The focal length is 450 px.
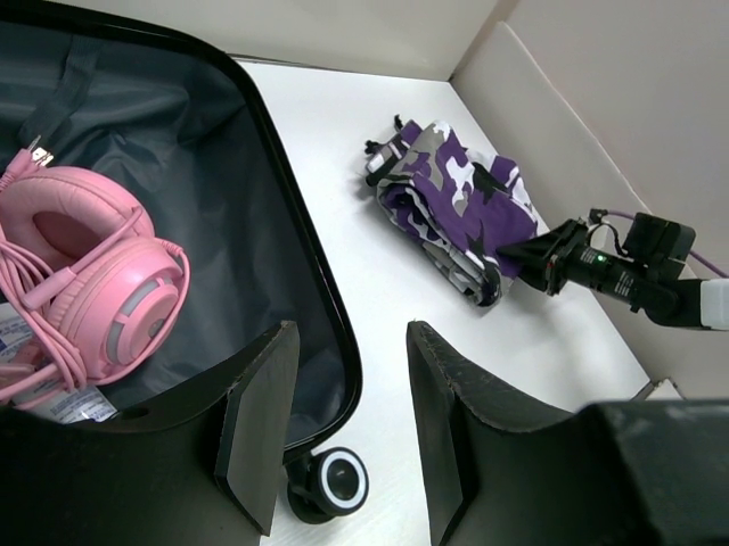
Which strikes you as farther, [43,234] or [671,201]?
[671,201]

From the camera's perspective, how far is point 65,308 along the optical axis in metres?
0.272

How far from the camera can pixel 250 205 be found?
45.0cm

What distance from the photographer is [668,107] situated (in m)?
0.706

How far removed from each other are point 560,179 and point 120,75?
0.748 meters

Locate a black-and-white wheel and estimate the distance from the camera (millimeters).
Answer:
(340, 484), 371 millimeters

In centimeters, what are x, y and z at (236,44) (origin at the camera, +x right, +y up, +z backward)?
(-19.3, 34.5, -64.9)

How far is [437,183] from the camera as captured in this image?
2.027 ft

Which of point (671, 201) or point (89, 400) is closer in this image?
point (89, 400)

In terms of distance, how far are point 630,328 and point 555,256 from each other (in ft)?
1.000

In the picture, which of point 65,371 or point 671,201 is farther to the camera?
point 671,201

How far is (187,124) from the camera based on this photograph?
489 millimetres

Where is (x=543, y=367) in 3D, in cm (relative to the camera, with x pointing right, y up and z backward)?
(25.8, -13.0, -64.9)

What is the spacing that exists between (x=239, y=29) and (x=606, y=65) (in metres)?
0.607

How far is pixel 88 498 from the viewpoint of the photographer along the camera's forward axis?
4.6 cm

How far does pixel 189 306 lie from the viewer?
1.364ft

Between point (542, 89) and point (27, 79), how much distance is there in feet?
2.636

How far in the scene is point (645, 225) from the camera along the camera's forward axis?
0.563 meters
